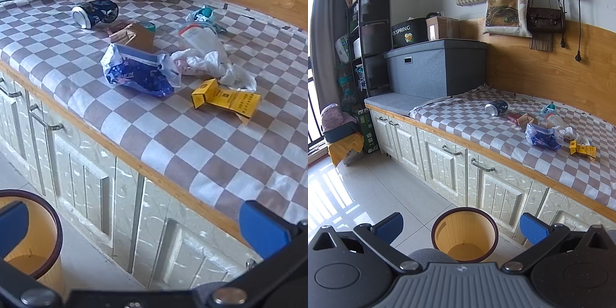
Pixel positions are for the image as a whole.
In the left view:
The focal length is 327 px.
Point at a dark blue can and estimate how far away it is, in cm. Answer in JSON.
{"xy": [96, 13], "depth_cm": 71.8}
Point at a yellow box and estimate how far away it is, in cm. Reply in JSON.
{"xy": [226, 98], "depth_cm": 48.9}
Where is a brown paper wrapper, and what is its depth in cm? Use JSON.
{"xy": [135, 35], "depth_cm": 57.7}
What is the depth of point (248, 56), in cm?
68.4
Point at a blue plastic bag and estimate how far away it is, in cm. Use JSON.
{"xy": [136, 72], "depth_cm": 51.3}
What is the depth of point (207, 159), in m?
0.42
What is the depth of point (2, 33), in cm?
69.5
